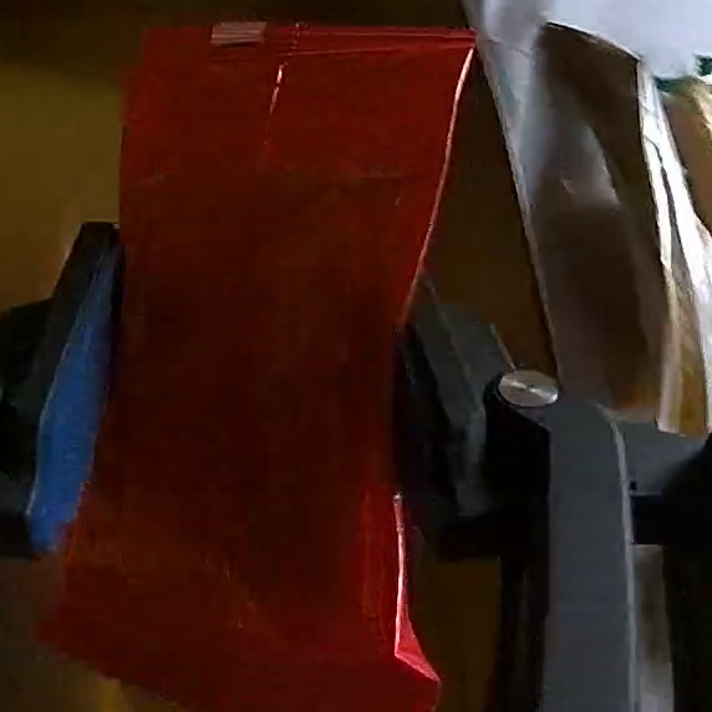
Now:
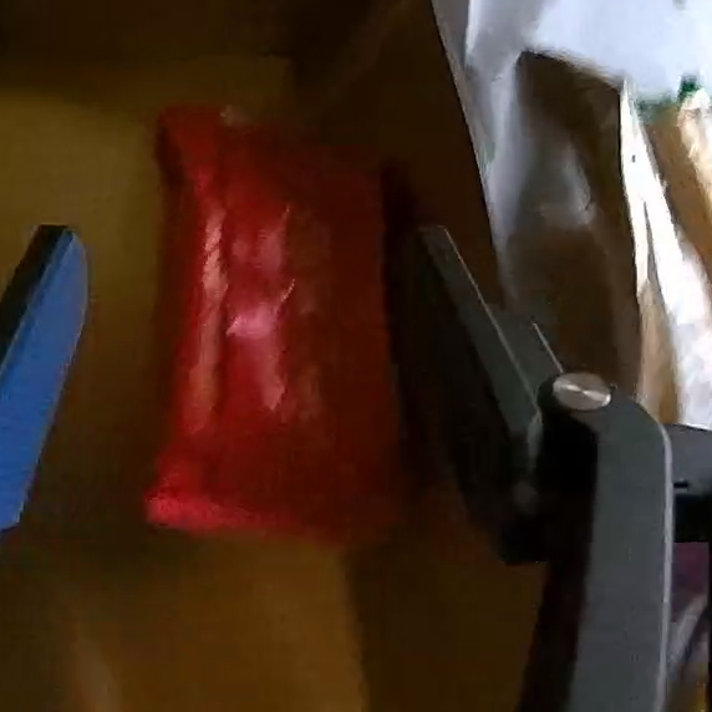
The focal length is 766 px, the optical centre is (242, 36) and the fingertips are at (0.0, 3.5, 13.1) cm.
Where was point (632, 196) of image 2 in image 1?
[653, 173]
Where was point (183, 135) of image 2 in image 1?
[203, 102]
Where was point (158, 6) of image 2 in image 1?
out of view
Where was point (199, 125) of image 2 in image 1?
[219, 93]
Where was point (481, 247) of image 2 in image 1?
[509, 220]
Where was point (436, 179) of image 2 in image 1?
[462, 149]
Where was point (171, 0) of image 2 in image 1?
out of view
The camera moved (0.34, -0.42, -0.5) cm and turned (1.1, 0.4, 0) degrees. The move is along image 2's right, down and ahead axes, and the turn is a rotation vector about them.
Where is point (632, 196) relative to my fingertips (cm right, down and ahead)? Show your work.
Same point in image 1: (653, 173)
Lens distortion: too large to triangulate
Estimated depth ~ 22.2 cm
Right of the camera ~ 12.7 cm
Down from the camera ~ 5.2 cm
Offset = (right, down, depth) - fingertips = (12.7, 5.2, 22.2) - (0.0, 3.5, 13.1) = (12.7, 1.7, 9.1) cm
Would the fingertips close on that exact spot? no
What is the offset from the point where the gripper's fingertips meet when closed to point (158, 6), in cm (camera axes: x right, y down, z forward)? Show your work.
Same point in image 1: out of view, so can't triangulate
Estimated depth ~ 21.1 cm
Right of the camera = (x - centre x) * depth / focal length = (158 - 242) * 21.1 / 766 = -2.3 cm
Down from the camera = (y - centre y) * depth / focal length = (6 - 36) * 21.1 / 766 = -0.8 cm
Offset = (right, down, depth) - fingertips = (-2.3, -0.8, 21.1) - (0.0, 3.5, 13.1) = (-2.3, -4.3, 8.0) cm
Would the fingertips close on that exact spot? no
